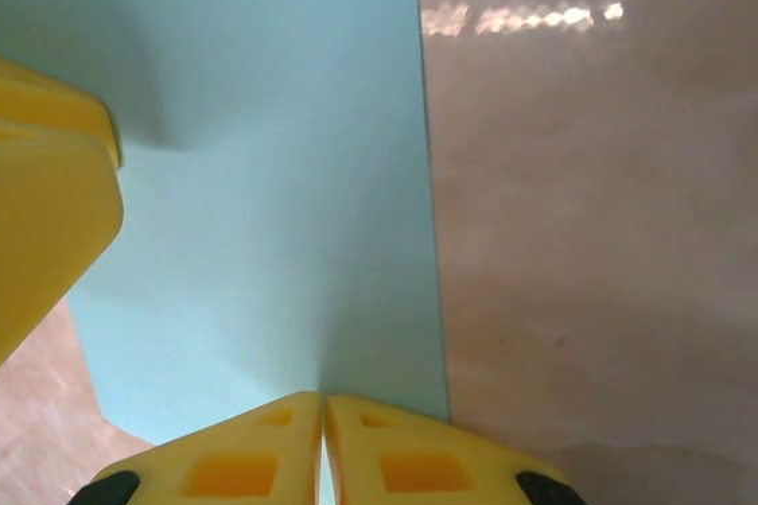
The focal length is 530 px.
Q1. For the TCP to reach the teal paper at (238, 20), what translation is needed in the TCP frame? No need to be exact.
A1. left by 1 cm, then up by 7 cm, then forward by 1 cm

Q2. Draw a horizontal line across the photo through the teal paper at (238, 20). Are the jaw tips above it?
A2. no

